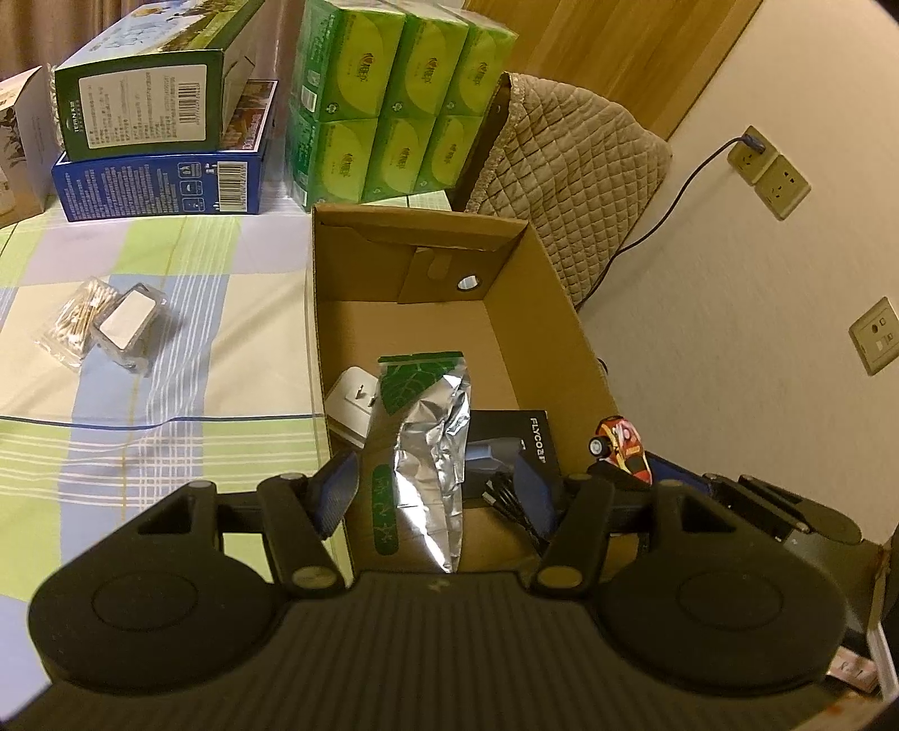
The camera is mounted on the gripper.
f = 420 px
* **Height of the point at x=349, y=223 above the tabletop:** 0.115 m
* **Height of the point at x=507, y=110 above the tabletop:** 0.138 m
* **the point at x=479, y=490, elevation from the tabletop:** 0.053 m
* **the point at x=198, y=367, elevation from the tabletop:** 0.000 m
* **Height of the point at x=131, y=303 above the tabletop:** 0.033 m
